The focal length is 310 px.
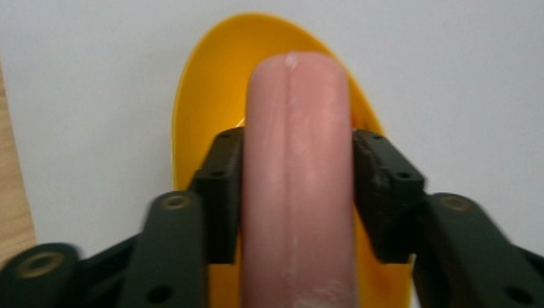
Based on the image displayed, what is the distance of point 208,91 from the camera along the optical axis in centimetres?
11.7

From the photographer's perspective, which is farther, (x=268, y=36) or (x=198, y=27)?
(x=198, y=27)

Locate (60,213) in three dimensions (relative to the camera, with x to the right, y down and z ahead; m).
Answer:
(-0.100, 0.028, 0.145)

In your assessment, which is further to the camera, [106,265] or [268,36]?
[268,36]

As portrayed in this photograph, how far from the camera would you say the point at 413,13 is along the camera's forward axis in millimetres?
189

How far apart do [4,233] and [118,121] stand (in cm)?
7.4

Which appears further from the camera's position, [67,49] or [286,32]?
[67,49]

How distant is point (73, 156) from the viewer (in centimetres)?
15.3

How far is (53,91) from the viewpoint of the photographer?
0.160 metres

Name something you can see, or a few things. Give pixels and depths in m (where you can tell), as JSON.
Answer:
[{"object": "yellow dish", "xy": [202, 97], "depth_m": 0.115}, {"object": "pink sausage", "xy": [296, 167]}]

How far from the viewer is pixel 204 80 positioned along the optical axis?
0.115m

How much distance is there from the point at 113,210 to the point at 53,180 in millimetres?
33

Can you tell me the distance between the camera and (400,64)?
17.8 centimetres

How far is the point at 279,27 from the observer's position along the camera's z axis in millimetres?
117

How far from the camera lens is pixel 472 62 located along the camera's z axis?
18.3cm

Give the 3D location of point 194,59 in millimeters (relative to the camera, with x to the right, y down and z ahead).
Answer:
(-27, -33, 110)

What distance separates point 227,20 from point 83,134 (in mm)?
97

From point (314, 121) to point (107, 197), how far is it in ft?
0.375
